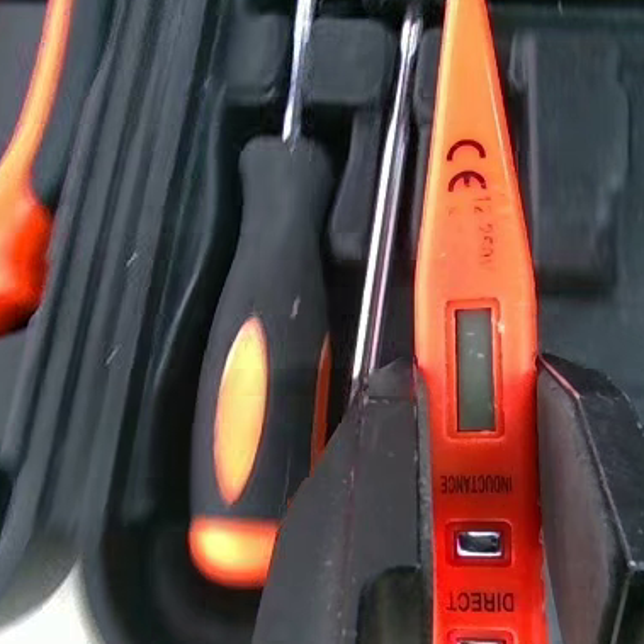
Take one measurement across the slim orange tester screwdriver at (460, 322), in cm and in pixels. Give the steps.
True span ~ 1.7 cm
Edge pixels: (416, 324), (536, 320)
Span in pixels = sqrt((536 - 416)**2 + (324 - 320)**2) = 120 px
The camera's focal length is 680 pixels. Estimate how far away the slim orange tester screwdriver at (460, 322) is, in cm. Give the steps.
Depth = focal length * true span / span in pixels = 680 * 1.7 / 120 = 9.6 cm
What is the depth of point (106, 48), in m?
0.136
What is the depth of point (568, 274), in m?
0.128
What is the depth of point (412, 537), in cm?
6.0
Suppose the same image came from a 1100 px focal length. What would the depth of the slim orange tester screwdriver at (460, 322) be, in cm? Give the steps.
Depth = focal length * true span / span in pixels = 1100 * 1.7 / 120 = 15.6 cm
